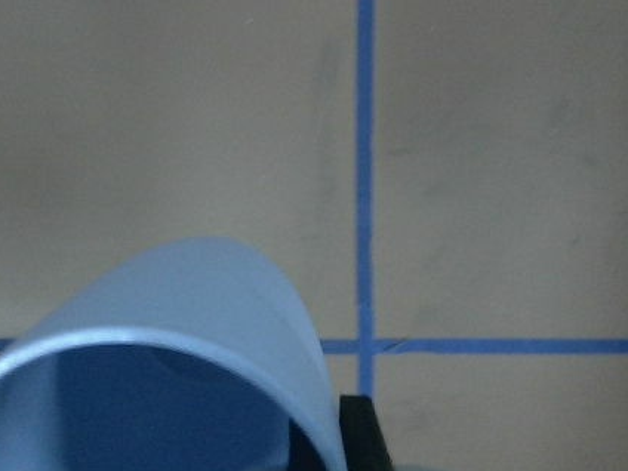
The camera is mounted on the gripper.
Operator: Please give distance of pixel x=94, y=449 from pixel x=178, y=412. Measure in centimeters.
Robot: They're about 3.1 centimeters apart.
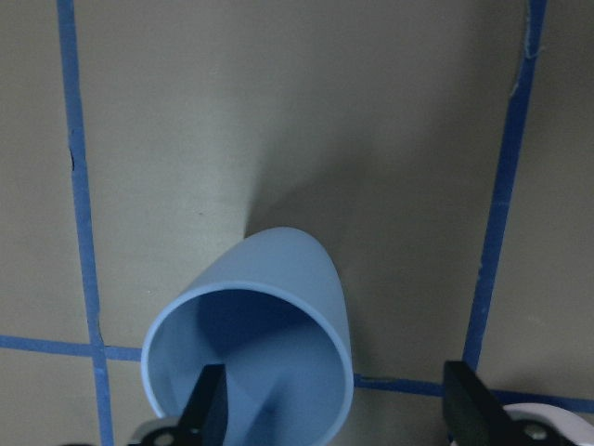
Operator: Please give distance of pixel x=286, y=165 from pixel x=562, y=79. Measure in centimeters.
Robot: They're about 15.1 centimeters apart.
